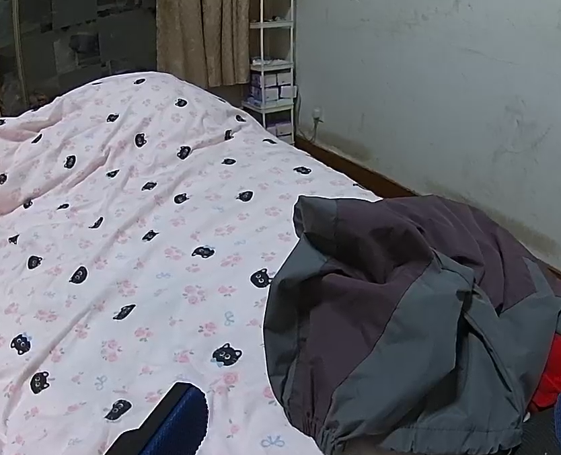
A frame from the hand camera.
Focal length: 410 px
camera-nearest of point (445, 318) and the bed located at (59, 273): point (445, 318)
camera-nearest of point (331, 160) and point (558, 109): point (558, 109)
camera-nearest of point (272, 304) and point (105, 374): point (272, 304)
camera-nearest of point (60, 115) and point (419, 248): point (419, 248)
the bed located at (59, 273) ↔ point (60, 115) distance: 53.1 cm
